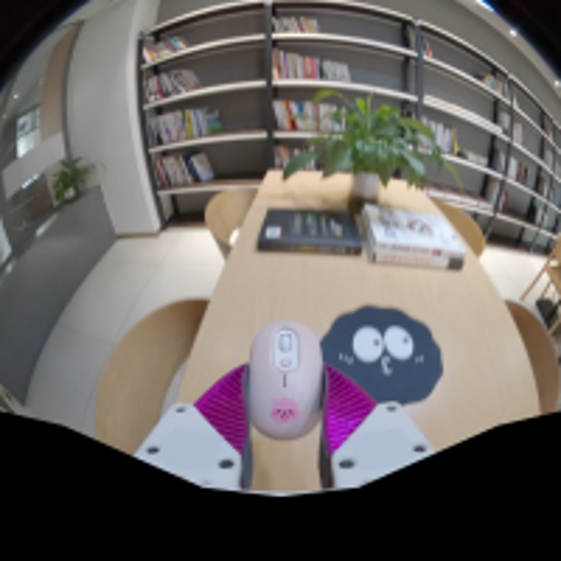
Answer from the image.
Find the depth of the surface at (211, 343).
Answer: Depth: 390 mm.
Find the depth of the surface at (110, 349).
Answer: Depth: 1246 mm.
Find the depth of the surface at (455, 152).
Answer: Depth: 1534 mm.
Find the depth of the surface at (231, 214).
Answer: Depth: 962 mm.
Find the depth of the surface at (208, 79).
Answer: Depth: 1475 mm.
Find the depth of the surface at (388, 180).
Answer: Depth: 530 mm.
